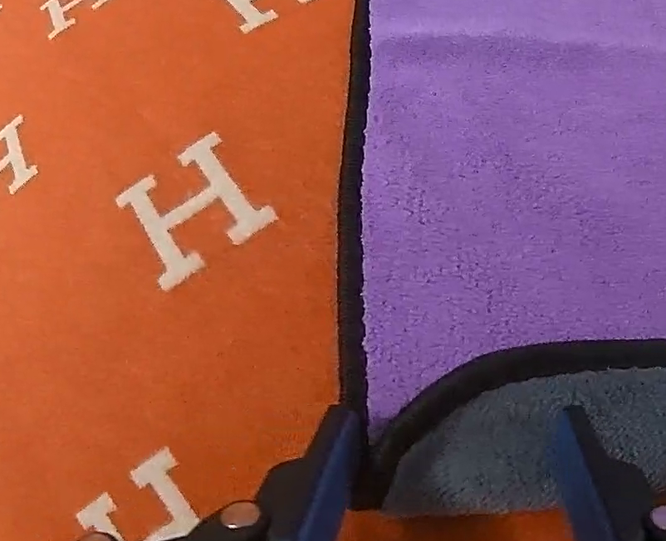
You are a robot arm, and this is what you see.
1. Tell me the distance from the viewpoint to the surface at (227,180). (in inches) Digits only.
6.7
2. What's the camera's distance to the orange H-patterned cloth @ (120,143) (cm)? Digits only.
18.5
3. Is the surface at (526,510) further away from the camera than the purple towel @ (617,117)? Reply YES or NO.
NO.
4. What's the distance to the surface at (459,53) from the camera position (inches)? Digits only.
6.7
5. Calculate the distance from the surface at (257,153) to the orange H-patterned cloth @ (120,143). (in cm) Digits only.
6.0
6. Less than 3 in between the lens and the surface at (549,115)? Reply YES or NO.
NO.
